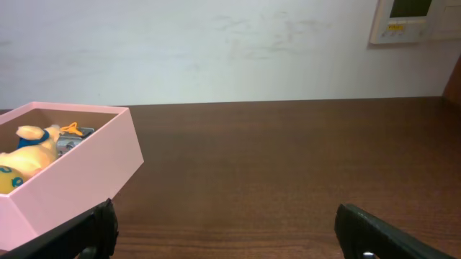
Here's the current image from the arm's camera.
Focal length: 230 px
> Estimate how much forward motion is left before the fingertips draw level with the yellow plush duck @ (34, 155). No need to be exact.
8 in
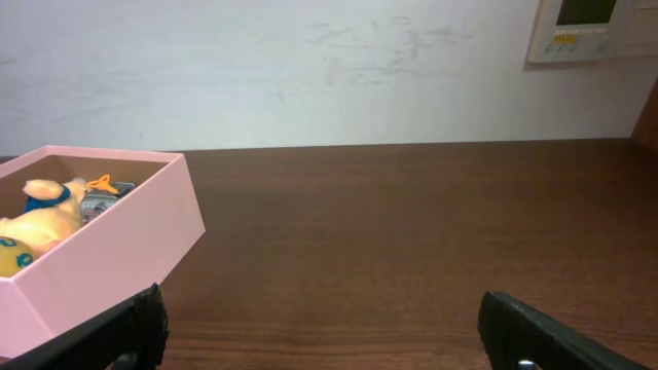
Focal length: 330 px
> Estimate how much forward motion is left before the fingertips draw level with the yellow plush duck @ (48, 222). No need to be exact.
8 in
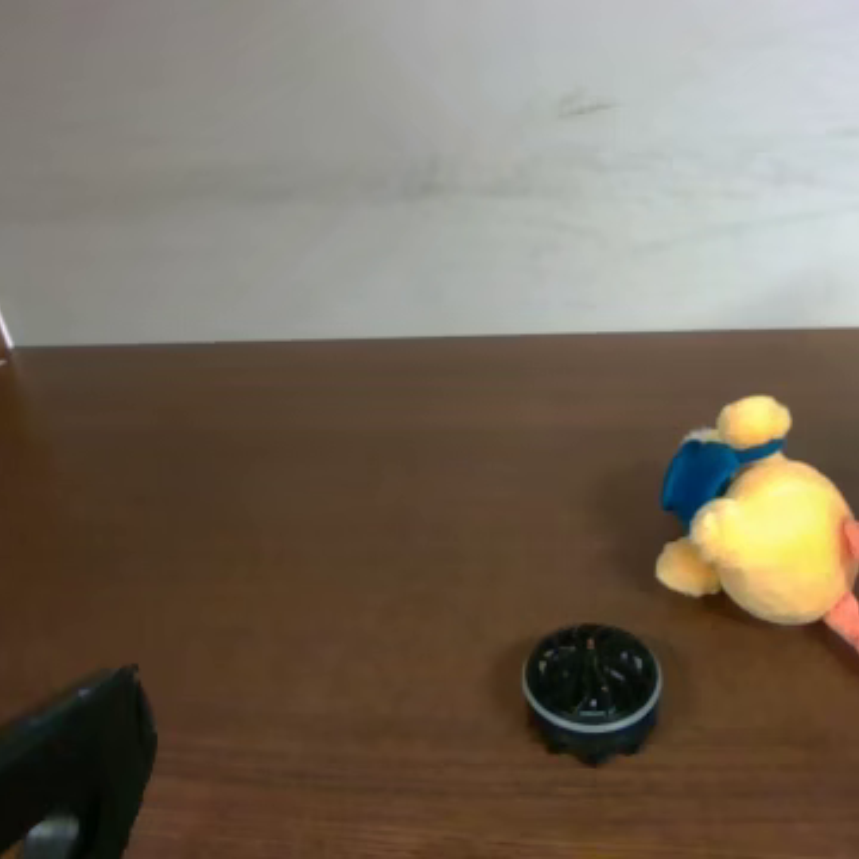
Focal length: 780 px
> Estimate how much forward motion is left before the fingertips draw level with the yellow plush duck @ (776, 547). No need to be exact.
7 in
